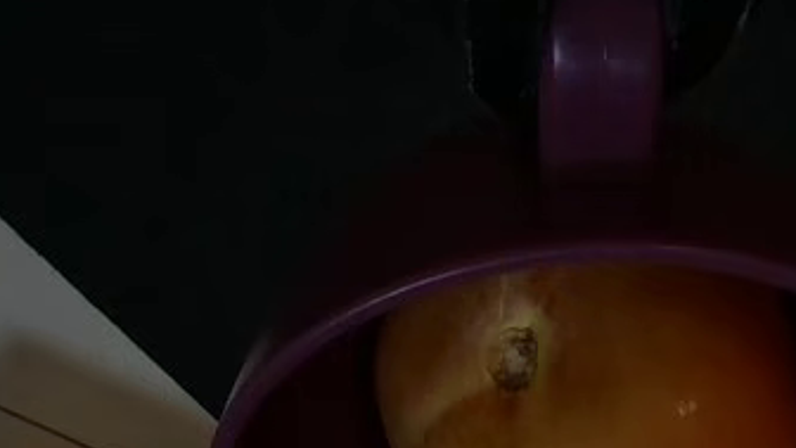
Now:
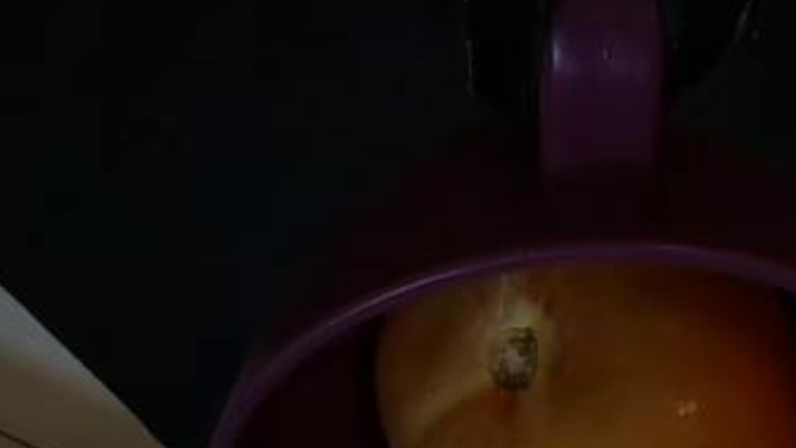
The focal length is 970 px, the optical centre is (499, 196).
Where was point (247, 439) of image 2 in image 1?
on the gripper
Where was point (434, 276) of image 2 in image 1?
on the gripper
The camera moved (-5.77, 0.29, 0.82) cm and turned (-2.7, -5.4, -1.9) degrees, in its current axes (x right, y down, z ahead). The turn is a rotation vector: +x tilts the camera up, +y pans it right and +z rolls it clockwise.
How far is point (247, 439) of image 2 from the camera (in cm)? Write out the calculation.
Same point in image 1: it moves with the camera, so can't triangulate
Depth ≈ 11.8 cm
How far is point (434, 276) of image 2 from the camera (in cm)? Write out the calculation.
Same point in image 1: it moves with the camera, so can't triangulate
Depth ≈ 8.0 cm
